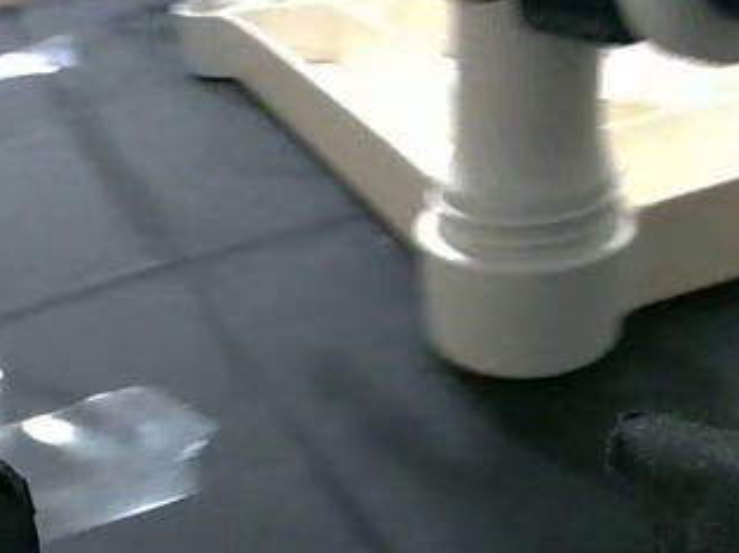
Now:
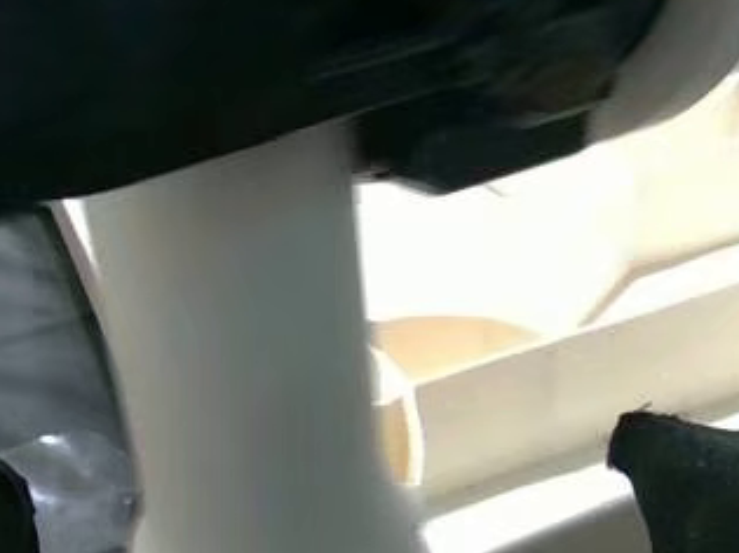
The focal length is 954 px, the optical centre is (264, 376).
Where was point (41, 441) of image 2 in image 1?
[94, 400]
